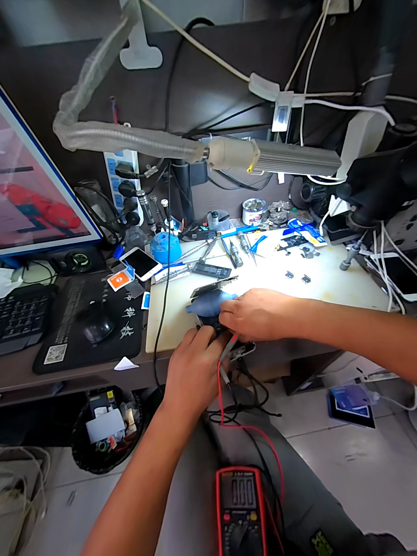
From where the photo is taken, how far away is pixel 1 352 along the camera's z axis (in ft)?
1.336

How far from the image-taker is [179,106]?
0.416 m

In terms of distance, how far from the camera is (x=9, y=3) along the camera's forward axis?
31.4 cm

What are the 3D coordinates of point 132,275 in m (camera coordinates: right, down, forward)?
(-0.197, -0.007, 0.515)

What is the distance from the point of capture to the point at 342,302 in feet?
1.361

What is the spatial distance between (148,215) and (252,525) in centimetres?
60.0

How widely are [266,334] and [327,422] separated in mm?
928

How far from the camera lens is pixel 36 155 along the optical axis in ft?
1.126

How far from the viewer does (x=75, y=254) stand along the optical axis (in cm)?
51.7

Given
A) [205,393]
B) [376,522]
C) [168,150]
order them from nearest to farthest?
[168,150] → [205,393] → [376,522]

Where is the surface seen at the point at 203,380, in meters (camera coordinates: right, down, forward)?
(-0.008, 0.153, 0.297)

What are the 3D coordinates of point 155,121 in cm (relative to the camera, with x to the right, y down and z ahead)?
(-11.3, -33.1, 42.3)

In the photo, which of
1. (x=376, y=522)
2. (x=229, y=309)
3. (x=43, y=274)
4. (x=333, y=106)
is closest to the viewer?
(x=229, y=309)

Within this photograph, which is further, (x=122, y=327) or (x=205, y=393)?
(x=122, y=327)

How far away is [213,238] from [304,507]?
1.962 feet

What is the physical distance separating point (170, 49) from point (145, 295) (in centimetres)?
47.5

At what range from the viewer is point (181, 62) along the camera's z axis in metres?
0.371

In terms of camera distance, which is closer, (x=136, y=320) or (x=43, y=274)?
(x=136, y=320)

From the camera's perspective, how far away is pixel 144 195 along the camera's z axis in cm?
38.7

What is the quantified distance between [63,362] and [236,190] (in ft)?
2.017

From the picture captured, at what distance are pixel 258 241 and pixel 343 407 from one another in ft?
3.024

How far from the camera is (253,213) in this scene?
583mm

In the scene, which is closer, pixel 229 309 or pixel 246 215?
pixel 229 309
